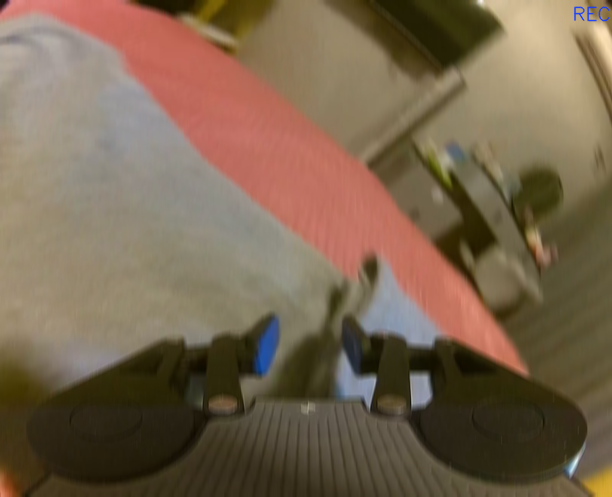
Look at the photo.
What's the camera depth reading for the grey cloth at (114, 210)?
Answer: 0.116m
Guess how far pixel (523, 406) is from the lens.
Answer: 0.049m
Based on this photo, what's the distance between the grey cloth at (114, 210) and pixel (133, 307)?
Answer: 0.050m
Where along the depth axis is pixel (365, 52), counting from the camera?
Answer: 1.332m
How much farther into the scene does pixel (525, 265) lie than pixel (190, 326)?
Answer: 1.312m
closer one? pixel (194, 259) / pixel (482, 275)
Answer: pixel (194, 259)
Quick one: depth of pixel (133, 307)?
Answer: 0.103m
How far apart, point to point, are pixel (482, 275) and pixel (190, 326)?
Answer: 1.548m
